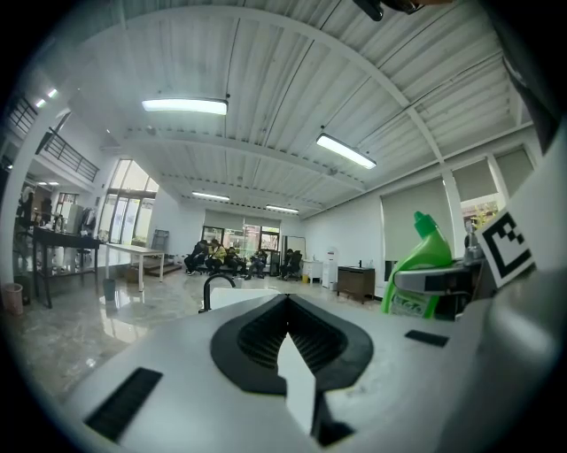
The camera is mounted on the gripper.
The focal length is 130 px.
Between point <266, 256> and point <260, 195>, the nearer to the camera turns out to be point <260, 195>.
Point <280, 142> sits 2.2 metres from the camera.
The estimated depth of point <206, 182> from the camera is 3.7 metres.
